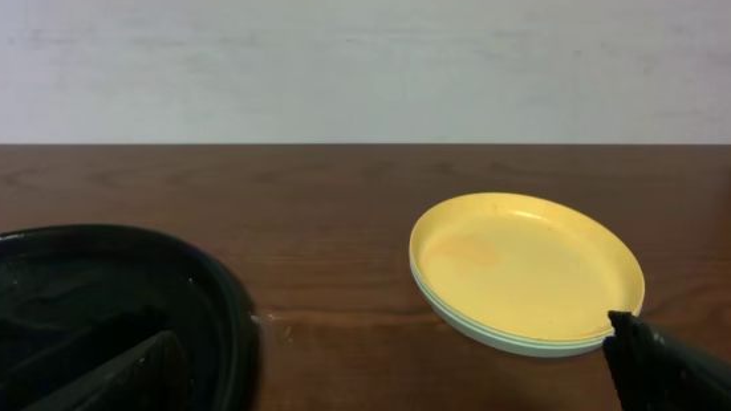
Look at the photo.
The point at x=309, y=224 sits 44 centimeters from the camera.
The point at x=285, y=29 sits 54 centimeters from the camera.
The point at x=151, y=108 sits 59 centimeters from the camera.
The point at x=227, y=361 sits 28 centimeters from the camera.
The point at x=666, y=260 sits 39 centimeters from the camera.
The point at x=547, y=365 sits 29 centimeters from the camera.
